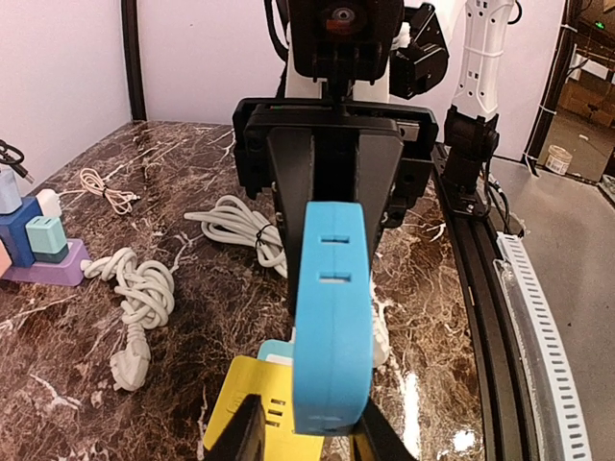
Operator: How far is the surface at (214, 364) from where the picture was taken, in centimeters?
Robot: 26.4cm
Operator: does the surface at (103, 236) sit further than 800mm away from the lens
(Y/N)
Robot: N
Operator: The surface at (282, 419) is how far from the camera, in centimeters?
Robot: 14.9cm
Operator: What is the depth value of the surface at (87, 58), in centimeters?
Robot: 55.8cm
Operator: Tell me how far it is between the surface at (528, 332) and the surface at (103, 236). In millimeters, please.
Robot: 530mm
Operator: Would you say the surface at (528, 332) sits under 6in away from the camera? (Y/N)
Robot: N
